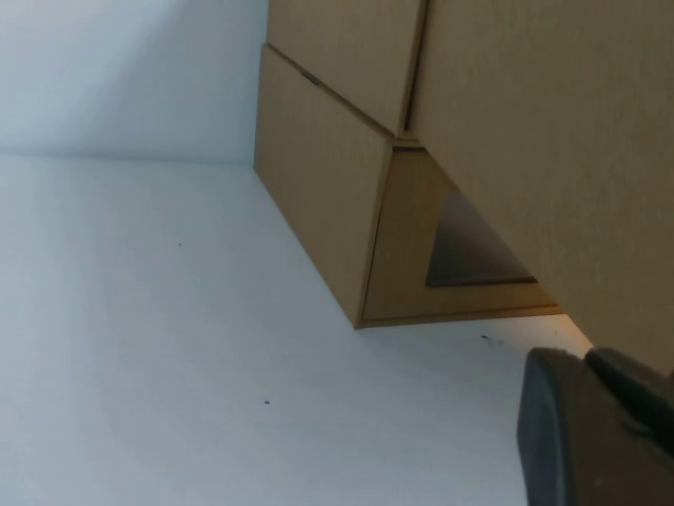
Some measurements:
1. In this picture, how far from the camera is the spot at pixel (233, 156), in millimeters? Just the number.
658
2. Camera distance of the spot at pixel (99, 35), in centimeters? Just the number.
57.2
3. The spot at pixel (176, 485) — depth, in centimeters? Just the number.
29.0
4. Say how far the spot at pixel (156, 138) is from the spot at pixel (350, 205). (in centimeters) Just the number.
27.4
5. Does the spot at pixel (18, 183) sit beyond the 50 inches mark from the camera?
nope
